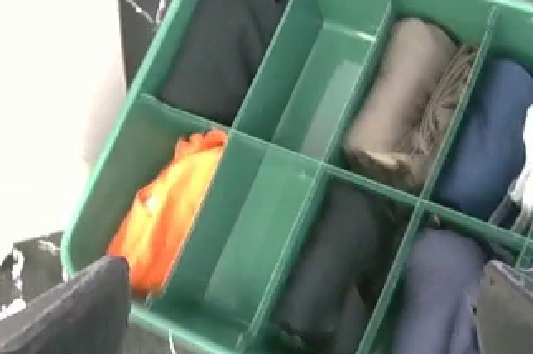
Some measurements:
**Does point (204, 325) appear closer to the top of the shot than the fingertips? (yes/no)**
No.

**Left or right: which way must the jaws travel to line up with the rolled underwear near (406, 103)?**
Right.

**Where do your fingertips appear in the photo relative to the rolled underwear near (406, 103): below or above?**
Below.

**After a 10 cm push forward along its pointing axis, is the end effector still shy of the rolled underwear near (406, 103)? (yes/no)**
Yes.

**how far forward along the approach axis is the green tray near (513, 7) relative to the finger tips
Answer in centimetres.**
~21.4 cm.

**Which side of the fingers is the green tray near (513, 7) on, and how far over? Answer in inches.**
4.5 in to the right.

